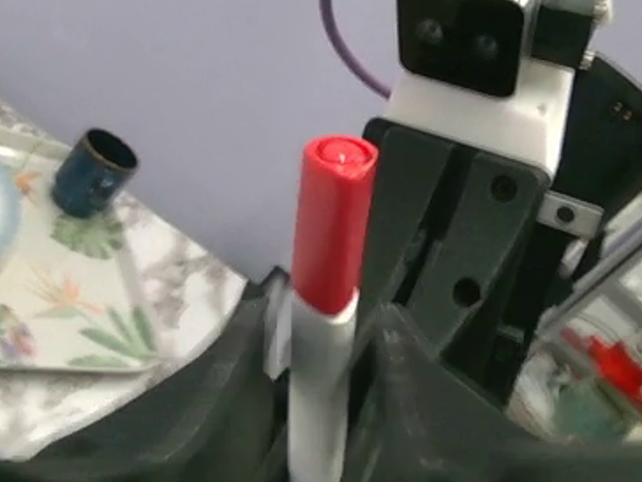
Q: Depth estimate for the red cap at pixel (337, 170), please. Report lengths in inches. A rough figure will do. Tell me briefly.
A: Maybe 4 in.
